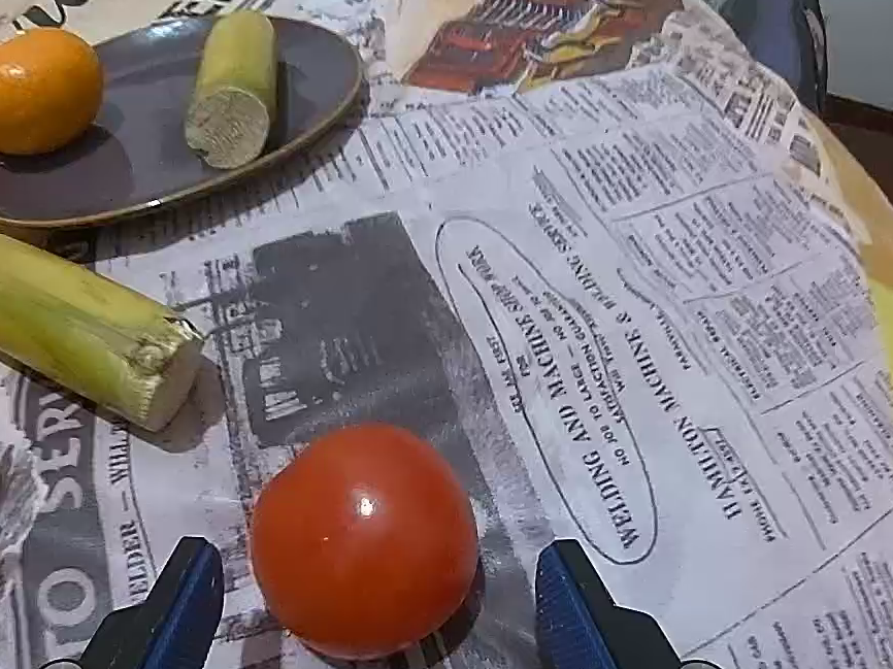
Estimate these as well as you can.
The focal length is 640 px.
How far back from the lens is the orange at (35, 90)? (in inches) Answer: Roughly 8.9 in from the viewpoint.
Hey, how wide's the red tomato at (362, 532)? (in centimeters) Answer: Around 4.6 cm across.
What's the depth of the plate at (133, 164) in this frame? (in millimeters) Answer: That's 249 mm.
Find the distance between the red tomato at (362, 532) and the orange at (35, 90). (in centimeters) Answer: Around 24.2 cm, point to point.
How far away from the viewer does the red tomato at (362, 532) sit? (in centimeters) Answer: The red tomato at (362, 532) sits about 11.7 cm away.
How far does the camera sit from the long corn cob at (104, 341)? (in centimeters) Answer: About 15.5 cm.
